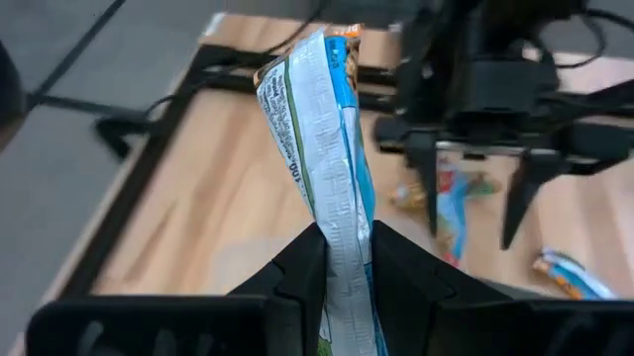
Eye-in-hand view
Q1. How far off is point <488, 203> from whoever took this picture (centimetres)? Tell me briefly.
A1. From the viewpoint of this photo, point <488, 203> is 39.0 cm away.

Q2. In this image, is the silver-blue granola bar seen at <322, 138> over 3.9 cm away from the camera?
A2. yes

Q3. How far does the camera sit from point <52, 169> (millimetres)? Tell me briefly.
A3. Along the camera's viewing axis, point <52, 169> is 1185 mm out.

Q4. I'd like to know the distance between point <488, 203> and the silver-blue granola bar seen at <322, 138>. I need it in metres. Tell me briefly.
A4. Straight-line distance, point <488, 203> to the silver-blue granola bar seen at <322, 138>: 0.362 m.

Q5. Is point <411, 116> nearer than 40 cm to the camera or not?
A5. yes

